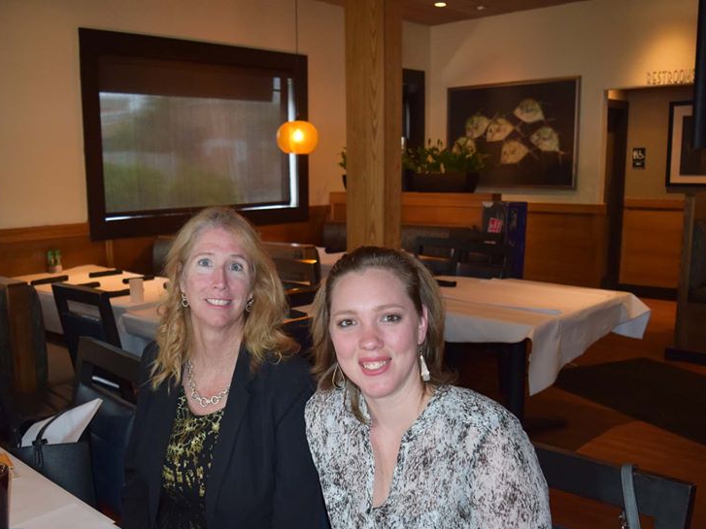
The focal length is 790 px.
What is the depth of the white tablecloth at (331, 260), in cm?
629.1
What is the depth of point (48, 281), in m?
5.40
